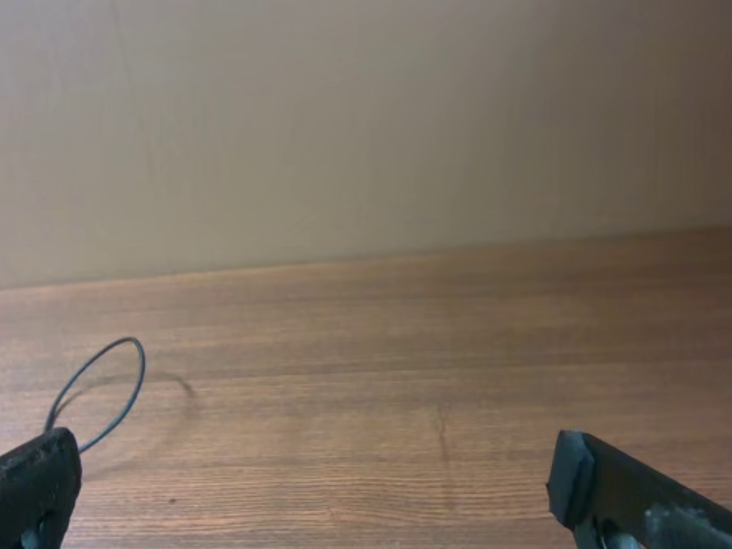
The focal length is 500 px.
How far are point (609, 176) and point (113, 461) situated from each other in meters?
0.603

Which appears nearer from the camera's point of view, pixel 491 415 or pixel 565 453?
pixel 565 453

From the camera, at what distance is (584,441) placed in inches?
3.59

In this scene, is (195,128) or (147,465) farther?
(195,128)

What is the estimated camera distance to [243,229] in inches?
24.28

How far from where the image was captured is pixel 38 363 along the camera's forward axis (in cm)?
46.0

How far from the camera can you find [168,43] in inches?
20.42

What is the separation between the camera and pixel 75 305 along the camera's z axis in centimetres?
56.7

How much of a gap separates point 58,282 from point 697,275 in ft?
2.491

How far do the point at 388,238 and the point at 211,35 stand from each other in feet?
1.018

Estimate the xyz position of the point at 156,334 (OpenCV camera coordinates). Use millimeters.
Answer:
(-218, 63, 497)

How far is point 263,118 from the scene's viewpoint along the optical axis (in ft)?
1.838

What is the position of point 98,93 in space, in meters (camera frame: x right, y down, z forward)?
(-0.304, -0.206, 0.535)

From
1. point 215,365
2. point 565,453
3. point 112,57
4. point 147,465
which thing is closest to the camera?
point 565,453

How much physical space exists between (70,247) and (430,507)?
552mm

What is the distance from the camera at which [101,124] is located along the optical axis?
21.62 inches

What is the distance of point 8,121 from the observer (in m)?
0.539

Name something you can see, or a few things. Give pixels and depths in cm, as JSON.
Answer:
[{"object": "plain beige wall", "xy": [298, 124], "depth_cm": 56.6}]
